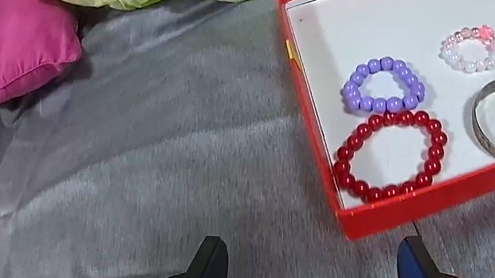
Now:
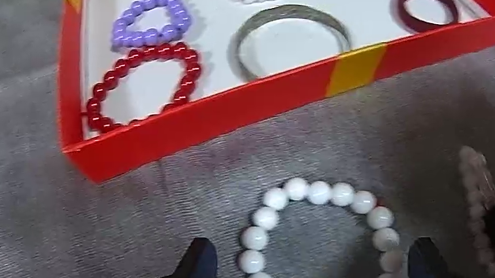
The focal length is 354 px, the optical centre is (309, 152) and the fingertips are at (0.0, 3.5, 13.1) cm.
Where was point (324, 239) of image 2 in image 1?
out of view
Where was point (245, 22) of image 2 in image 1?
[476, 93]
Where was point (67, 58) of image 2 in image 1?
[308, 120]
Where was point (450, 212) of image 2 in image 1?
out of view
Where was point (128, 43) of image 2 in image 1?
[368, 108]
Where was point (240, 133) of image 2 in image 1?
[485, 199]
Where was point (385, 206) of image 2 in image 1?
out of view
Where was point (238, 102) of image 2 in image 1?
[494, 176]
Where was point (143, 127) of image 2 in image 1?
[417, 196]
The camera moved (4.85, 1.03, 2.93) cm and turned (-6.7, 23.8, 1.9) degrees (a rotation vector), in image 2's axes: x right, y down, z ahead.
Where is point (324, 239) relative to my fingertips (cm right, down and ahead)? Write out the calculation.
Match in image 1: out of view, so can't triangulate
Depth ≈ 13.8 cm
Right of the camera = (x − centre x) × depth / focal length = (324 − 309) × 13.8 / 354 = 0.6 cm
Down from the camera = (y − centre y) × depth / focal length = (239 − 152) × 13.8 / 354 = 3.4 cm
Offset = (right, down, depth) − fingertips = (0.6, 3.4, 13.8) − (0.0, 3.5, 13.1) = (0.6, -0.1, 0.7) cm
Between the fingers? maybe
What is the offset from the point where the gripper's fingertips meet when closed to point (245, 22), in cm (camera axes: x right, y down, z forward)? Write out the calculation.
Match in image 1: (476, 93)
Lens distortion: too large to triangulate
Depth ≈ 18.9 cm
Right of the camera ≈ -3.6 cm
Down from the camera ≈ -7.4 cm
Offset = (right, down, depth) − fingertips = (-3.6, -7.4, 18.9) − (0.0, 3.5, 13.1) = (-3.6, -10.9, 5.8) cm
Between the fingers? no
